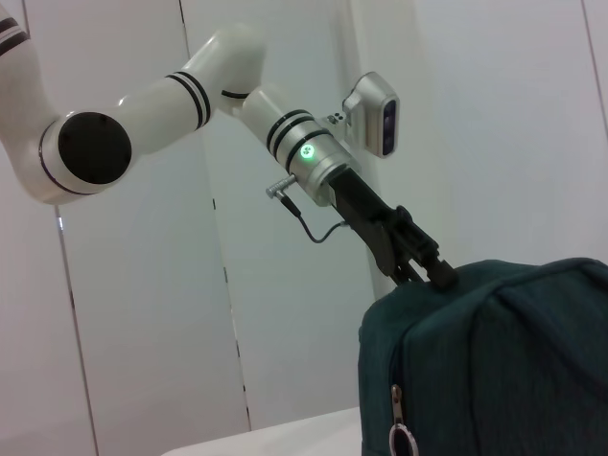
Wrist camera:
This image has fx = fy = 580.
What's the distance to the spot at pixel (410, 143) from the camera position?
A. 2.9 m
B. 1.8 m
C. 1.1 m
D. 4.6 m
C.
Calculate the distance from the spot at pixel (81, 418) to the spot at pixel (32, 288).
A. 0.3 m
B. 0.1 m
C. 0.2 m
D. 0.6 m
A.
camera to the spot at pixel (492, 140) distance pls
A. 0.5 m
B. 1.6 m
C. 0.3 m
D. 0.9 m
D.
